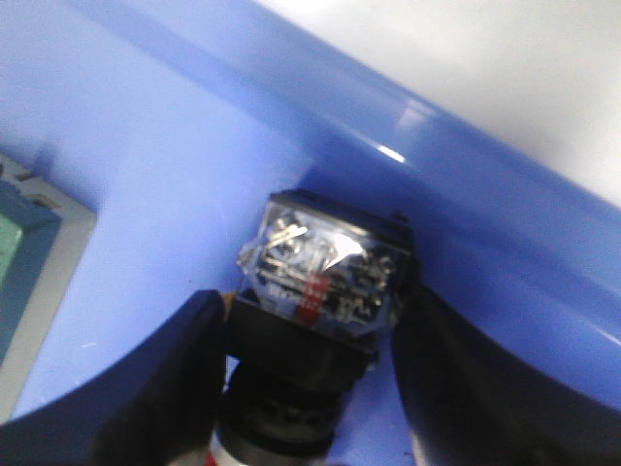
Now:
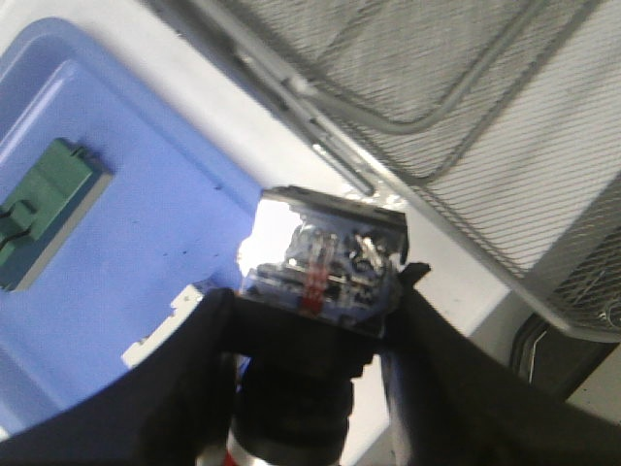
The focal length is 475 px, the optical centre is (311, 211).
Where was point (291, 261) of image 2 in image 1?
moved
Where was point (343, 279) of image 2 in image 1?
moved
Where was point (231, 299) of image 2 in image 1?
on the gripper
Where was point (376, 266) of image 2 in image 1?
moved
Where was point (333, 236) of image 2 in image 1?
moved
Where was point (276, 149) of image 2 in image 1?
[531, 46]
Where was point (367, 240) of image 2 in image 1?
moved
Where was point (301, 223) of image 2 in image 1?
moved
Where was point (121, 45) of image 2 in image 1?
out of view
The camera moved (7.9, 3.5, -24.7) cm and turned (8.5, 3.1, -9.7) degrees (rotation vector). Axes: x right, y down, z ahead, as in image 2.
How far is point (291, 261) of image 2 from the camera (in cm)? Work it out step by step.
In image 1: it moved, so can't triangulate
Depth by eye ≈ 10.6 cm
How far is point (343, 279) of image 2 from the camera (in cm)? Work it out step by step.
In image 1: it moved, so can't triangulate
Depth by eye ≈ 10.4 cm
